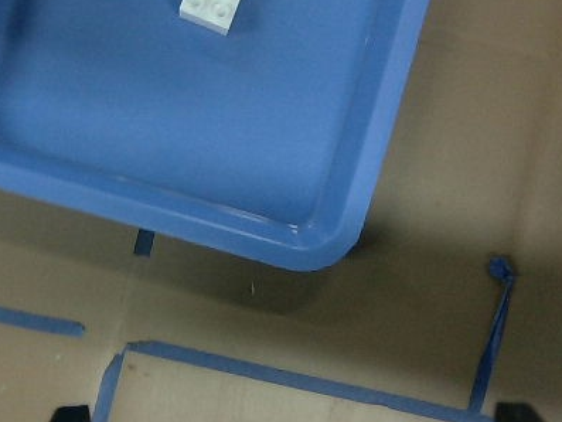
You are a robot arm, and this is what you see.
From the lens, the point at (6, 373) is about 41 cm away.
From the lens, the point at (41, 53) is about 39 cm away.
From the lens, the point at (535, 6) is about 44 cm away.
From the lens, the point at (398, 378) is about 45 cm away.
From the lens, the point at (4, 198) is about 40 cm away.
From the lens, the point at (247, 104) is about 42 cm away.
